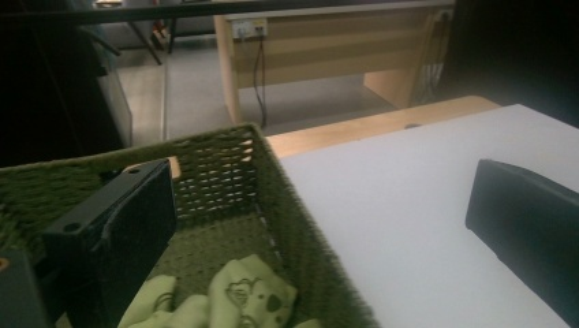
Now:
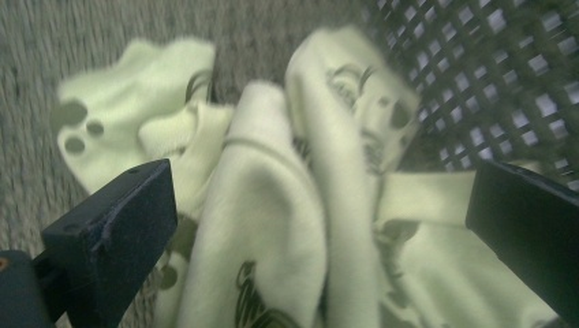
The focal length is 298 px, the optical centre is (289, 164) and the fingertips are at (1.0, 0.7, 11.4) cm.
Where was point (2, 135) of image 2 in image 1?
out of view
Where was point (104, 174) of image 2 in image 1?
out of view
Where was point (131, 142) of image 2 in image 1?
out of view
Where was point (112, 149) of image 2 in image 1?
out of view
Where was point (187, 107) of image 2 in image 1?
[153, 315]
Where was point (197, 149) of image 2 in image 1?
out of view
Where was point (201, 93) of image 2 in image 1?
[162, 306]
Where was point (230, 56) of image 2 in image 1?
[185, 282]
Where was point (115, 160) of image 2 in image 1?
out of view
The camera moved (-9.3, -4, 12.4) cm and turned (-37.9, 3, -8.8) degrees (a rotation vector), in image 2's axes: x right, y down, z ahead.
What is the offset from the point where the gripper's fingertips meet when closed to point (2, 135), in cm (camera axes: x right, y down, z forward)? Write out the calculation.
In image 1: out of view, so can't triangulate
Depth by eye ≈ 16.9 cm
Right of the camera ≈ -16.5 cm
Down from the camera ≈ -1.6 cm
From the fingertips = (right, down, depth) - fingertips = (-16.5, -1.6, 16.9) - (1.0, 0.7, 11.4) = (-17.5, -2.3, 5.5) cm
Between the fingers? no
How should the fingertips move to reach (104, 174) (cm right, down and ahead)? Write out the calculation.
In image 1: out of view, so can't triangulate
Depth by eye ≈ 16.1 cm
Right of the camera = (x - centre x) × depth / focal length = (104 - 289) × 16.1 / 298 = -10.0 cm
Down from the camera = (y - centre y) × depth / focal length = (174 - 164) × 16.1 / 298 = 0.5 cm
From the fingertips = (right, down, depth) - fingertips = (-10.0, 0.5, 16.1) - (1.0, 0.7, 11.4) = (-11.0, -0.2, 4.7) cm
Between the fingers? no
